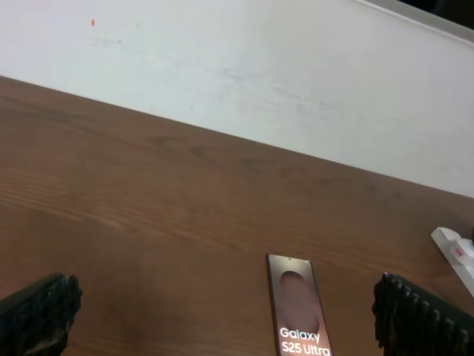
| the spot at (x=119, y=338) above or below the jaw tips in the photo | Below |
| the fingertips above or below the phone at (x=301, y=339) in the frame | Above |
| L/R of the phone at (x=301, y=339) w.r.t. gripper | Right |
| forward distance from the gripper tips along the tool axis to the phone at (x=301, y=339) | 216 millimeters |
